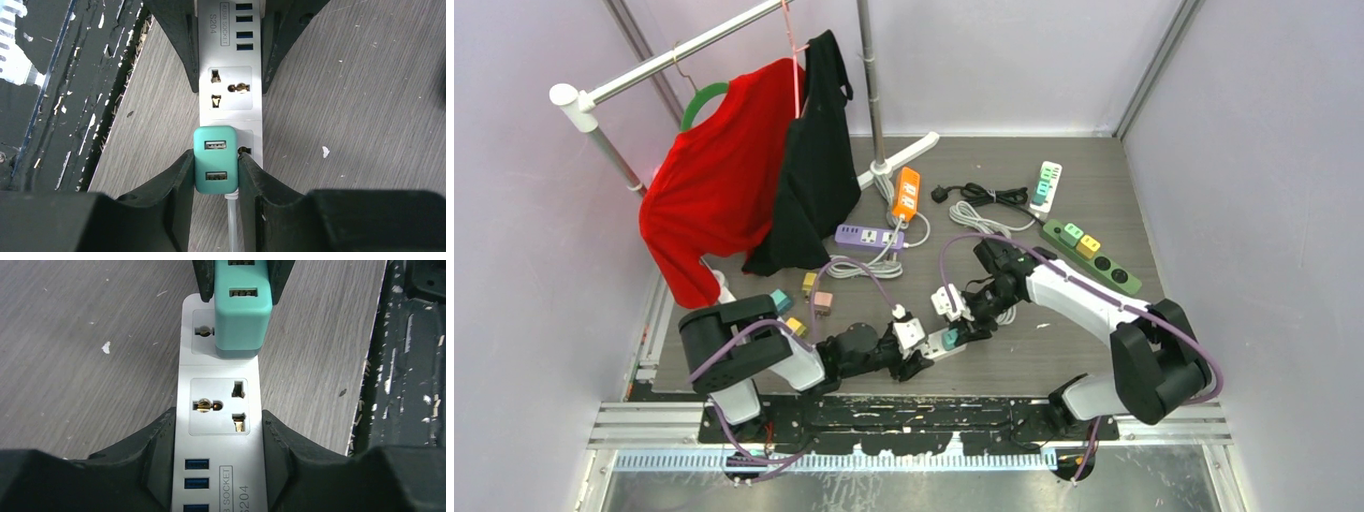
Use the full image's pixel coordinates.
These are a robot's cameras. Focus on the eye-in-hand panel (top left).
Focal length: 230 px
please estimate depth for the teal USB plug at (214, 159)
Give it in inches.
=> 5.1
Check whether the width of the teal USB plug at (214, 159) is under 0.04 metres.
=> Yes
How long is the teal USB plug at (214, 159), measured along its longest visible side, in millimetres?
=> 39
